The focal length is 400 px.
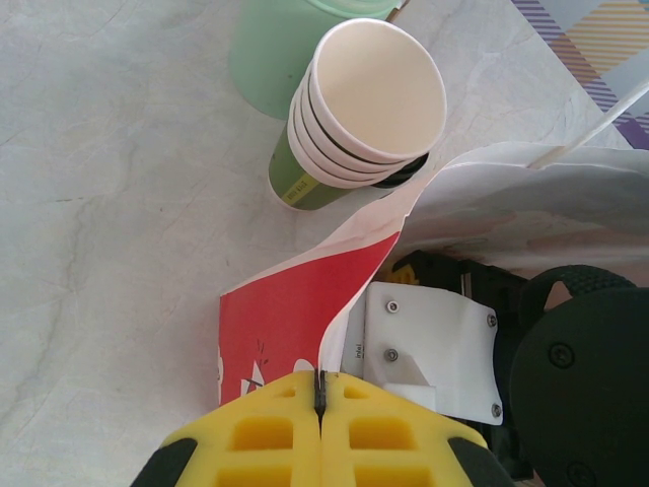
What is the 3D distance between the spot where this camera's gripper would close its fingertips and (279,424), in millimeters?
23

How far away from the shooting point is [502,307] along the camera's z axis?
0.209 metres

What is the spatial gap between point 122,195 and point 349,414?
29.9 cm

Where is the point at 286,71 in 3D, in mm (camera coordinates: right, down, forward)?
(-26, -137, 315)

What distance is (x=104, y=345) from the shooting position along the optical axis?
28.7cm

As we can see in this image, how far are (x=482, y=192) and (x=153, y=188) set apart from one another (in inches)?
10.39

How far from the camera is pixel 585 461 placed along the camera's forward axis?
0.095m

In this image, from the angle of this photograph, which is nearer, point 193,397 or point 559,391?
point 559,391

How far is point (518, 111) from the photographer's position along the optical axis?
0.504 meters

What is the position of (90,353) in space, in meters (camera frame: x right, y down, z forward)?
(-0.163, 0.078, 0.283)

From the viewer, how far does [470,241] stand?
0.643 ft

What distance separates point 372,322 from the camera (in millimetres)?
172

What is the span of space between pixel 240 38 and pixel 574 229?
286mm

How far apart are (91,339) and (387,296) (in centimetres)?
22.7

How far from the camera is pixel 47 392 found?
269 millimetres

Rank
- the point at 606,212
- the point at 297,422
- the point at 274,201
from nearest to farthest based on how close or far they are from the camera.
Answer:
the point at 297,422 < the point at 606,212 < the point at 274,201

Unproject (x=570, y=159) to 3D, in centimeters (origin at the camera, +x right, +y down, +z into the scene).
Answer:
(8.4, -2.8, 13.2)

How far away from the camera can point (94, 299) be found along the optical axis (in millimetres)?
291

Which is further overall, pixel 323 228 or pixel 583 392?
pixel 323 228

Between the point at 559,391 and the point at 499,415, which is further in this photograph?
the point at 499,415

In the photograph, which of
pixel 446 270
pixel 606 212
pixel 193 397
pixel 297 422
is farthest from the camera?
pixel 193 397

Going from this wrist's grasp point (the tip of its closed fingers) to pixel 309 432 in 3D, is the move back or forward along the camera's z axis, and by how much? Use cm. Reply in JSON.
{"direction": "back", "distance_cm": 2.7}

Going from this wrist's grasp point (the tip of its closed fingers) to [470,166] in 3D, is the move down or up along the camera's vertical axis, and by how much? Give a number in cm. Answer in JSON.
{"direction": "up", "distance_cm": 6.1}

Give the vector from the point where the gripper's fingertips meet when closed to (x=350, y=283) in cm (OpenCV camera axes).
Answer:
(0.8, -2.5, 1.5)

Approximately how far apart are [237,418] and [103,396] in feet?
0.862

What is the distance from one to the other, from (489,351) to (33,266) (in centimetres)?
30.0

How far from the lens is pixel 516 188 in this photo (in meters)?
0.145
